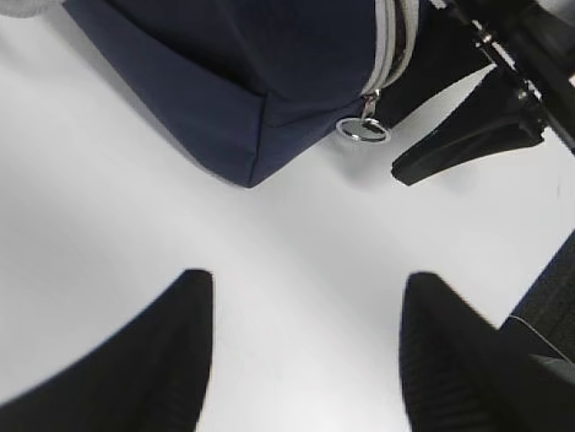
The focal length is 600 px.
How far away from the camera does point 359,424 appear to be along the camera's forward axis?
0.355m

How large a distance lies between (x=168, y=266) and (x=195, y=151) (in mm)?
69

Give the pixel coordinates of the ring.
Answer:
(363, 129)

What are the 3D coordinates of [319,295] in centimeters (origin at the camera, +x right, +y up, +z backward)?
(1.9, -4.6, -35.7)

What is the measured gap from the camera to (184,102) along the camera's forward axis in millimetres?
303

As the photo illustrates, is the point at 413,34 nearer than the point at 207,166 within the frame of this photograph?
Yes

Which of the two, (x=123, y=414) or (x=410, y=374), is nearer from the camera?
(x=123, y=414)

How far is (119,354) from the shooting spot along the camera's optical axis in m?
0.084

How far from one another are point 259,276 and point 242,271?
1.0 centimetres

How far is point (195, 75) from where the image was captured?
0.274 meters

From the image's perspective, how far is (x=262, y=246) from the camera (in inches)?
14.15

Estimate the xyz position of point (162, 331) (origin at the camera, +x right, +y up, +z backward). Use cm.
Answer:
(-1.8, -1.7, -9.1)

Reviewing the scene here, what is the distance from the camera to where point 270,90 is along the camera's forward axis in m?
0.250

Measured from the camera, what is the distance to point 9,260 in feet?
1.127

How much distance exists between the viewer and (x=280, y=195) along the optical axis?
36.6 cm

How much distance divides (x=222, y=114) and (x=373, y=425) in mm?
199

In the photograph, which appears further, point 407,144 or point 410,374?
point 407,144

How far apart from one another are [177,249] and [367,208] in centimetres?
11.7
